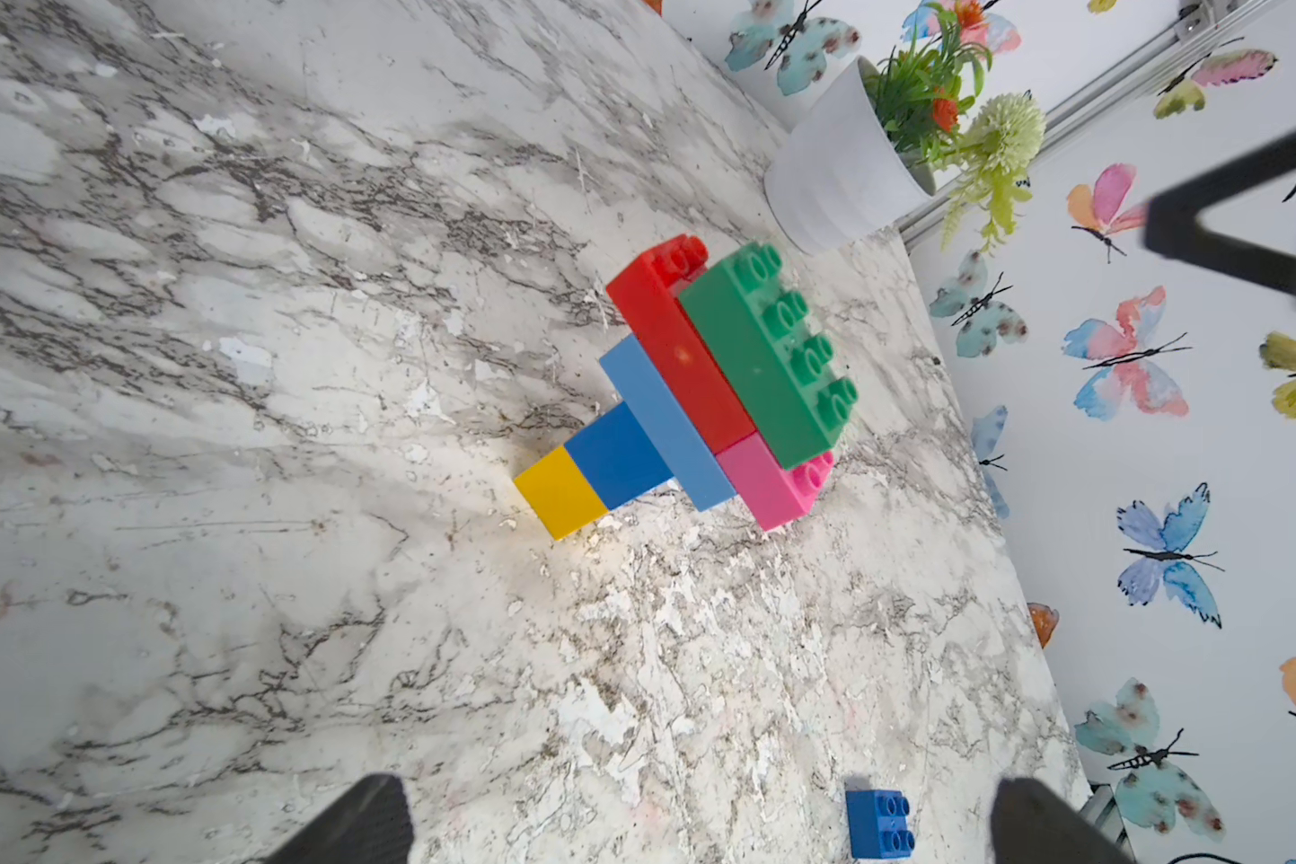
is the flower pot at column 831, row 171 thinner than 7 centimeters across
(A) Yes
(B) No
(B)
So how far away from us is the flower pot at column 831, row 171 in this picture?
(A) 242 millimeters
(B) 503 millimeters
(B)
